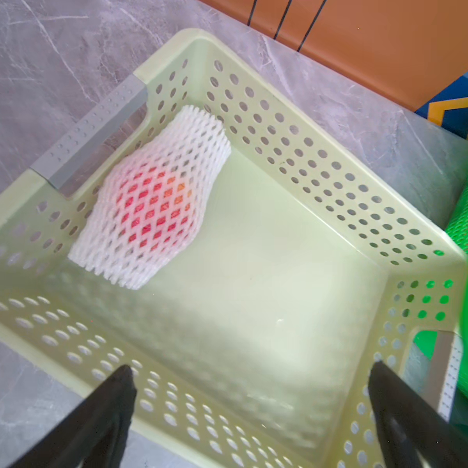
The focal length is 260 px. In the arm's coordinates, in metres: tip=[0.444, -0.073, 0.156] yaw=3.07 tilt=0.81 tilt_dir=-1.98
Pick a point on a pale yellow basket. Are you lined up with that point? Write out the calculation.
Pale yellow basket: pixel (315, 273)
Where the gripper would land if lowered vertically: (199, 340)
Gap right in the image ≈ 0.111 m
Gap up in the image ≈ 0.055 m
Image right, in the arm's axes = (cos(yaw), sin(yaw)) = (cos(3.07), sin(3.07)) = (-0.997, 0.072)
Image up, in the arm's axes = (-sin(yaw), cos(yaw)) = (-0.072, -0.997)
Move = gap right × image right + gap up × image up = 0.111 × (-0.997, 0.072) + 0.055 × (-0.072, -0.997) = (-0.115, -0.047) m
New position = tip + move = (0.444, -0.073) + (-0.115, -0.047) = (0.329, -0.120) m
Distance to move = √((-0.115)² + (-0.047)²) = 0.124 m
Lined up (within 0.02 m)? 0.124 ≥ 0.02, so no
